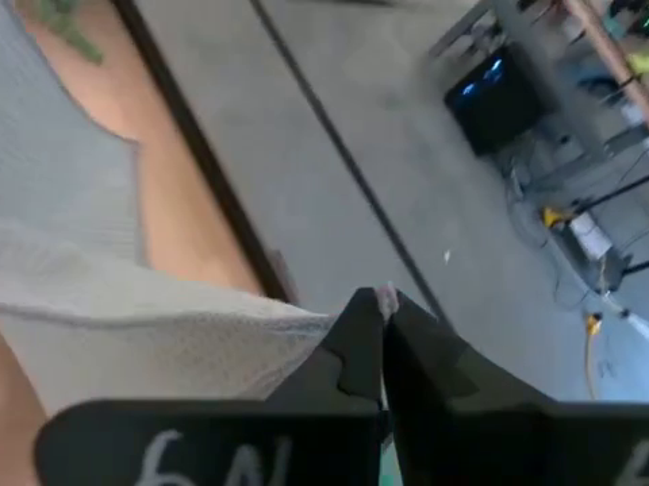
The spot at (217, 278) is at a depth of 45.7 centimeters.
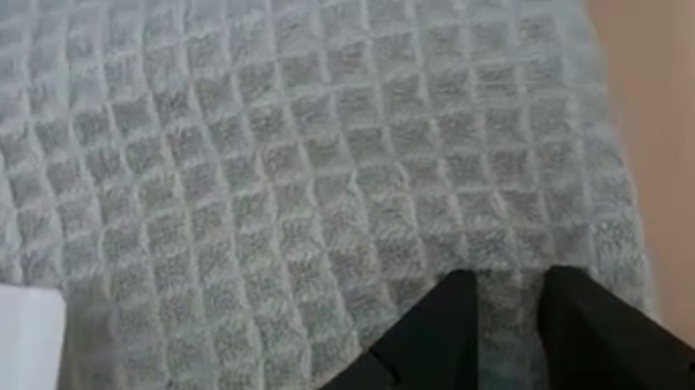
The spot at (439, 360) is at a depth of 7.3 centimeters.
